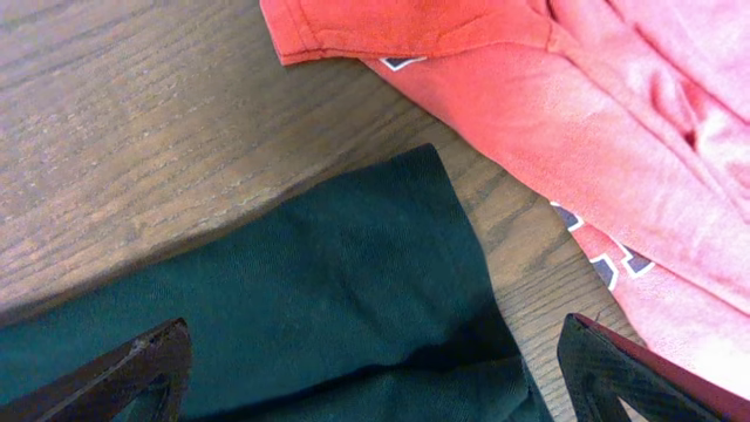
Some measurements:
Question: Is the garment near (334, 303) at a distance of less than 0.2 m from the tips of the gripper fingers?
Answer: yes

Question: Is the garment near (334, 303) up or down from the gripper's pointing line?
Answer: down

